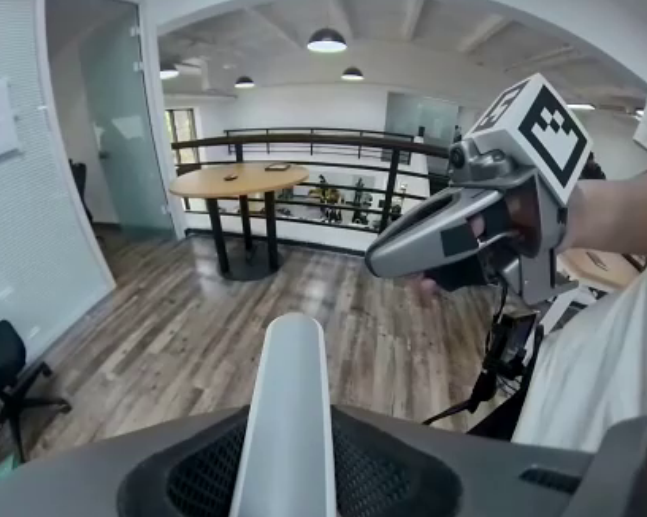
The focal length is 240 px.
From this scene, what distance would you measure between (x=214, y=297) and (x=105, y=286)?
982 millimetres

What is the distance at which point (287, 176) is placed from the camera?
4.901 ft

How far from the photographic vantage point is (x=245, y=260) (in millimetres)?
1952

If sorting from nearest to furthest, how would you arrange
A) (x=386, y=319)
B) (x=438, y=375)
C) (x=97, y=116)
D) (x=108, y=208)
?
(x=438, y=375) → (x=386, y=319) → (x=97, y=116) → (x=108, y=208)

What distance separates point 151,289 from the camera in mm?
1558

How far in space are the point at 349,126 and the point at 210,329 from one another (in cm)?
705.1

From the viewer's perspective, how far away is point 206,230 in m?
2.36

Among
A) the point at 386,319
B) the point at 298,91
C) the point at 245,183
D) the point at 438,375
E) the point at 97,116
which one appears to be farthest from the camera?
the point at 298,91

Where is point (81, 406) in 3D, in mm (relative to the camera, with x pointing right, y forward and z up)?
(-1213, 700, -731)

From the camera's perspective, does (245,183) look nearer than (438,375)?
No

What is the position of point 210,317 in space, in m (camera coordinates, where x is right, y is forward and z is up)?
(-0.716, 1.376, -0.371)

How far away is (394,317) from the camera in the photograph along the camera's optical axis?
1540mm

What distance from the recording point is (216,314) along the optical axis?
1411 millimetres

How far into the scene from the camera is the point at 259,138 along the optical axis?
6.431 ft

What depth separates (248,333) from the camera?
1.30 m

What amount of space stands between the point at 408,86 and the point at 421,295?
6.87 m

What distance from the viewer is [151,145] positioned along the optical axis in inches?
70.97

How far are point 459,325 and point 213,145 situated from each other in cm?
251.7

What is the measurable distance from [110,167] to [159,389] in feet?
8.15

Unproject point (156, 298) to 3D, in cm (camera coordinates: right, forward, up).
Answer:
(-121.6, 147.4, -27.4)

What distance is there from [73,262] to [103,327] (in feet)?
1.76

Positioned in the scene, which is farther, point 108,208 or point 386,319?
point 108,208

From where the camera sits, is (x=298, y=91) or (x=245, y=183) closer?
(x=245, y=183)
